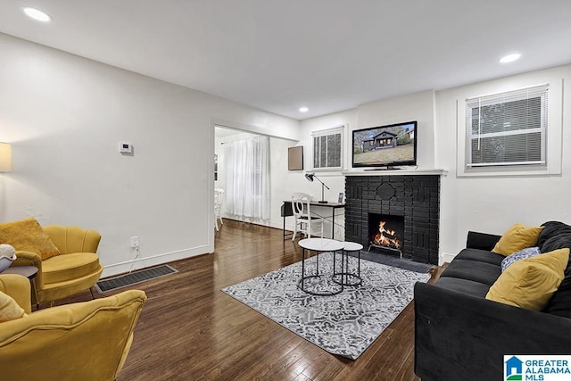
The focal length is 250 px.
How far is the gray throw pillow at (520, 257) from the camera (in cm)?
209.2
